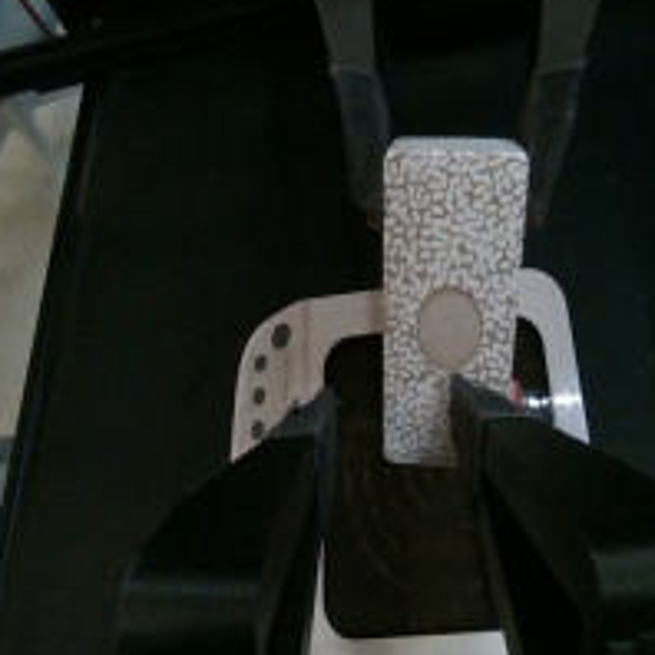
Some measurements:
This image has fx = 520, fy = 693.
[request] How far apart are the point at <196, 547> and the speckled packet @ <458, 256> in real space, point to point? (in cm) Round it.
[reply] 9 cm
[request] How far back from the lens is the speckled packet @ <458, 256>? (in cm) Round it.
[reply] 14 cm
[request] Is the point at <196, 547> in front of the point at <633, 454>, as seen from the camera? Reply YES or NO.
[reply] YES
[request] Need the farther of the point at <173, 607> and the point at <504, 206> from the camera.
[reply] The point at <504, 206>
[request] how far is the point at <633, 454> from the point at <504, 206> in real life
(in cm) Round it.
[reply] 16 cm
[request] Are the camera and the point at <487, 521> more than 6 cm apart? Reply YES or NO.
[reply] YES
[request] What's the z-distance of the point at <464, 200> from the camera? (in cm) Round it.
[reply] 14 cm
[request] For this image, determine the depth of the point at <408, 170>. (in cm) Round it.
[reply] 14 cm
